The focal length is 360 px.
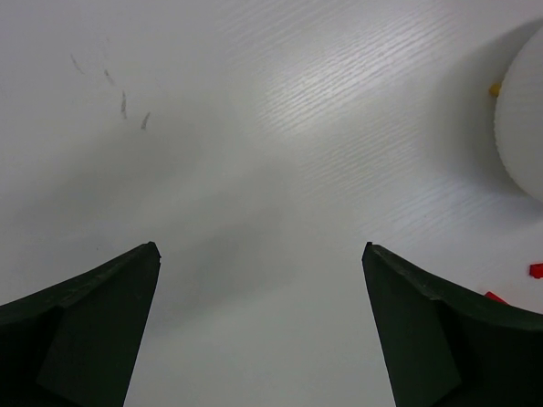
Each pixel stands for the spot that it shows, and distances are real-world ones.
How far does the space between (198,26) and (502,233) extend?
0.932 feet

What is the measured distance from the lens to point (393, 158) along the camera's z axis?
268 mm

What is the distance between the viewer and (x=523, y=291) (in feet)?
1.008

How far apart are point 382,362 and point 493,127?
8.44 inches

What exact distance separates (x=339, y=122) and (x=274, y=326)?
0.552 ft

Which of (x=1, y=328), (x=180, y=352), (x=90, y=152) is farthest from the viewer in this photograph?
(x=180, y=352)

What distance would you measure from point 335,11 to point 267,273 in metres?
0.194

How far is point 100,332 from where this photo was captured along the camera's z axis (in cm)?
10.1

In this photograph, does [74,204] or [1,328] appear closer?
[1,328]

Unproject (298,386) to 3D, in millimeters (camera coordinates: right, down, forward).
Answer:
(24, 158, 306)

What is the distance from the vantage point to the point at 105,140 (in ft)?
0.806

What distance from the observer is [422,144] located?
10.56 inches

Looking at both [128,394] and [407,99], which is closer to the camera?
[407,99]

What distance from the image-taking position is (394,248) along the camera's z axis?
0.285 metres

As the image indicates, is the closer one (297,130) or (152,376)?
(297,130)

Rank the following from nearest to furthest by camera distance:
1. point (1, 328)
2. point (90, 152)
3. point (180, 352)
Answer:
point (1, 328) < point (90, 152) < point (180, 352)

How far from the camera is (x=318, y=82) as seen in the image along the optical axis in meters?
0.251

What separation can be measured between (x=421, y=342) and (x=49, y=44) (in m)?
0.266

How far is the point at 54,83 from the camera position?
0.234 meters

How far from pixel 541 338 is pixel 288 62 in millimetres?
229

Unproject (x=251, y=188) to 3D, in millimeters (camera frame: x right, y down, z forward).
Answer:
(-15, -11, 263)

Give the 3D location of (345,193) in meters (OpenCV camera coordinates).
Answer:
(0.056, -0.007, 0.271)

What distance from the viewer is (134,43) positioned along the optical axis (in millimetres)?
234
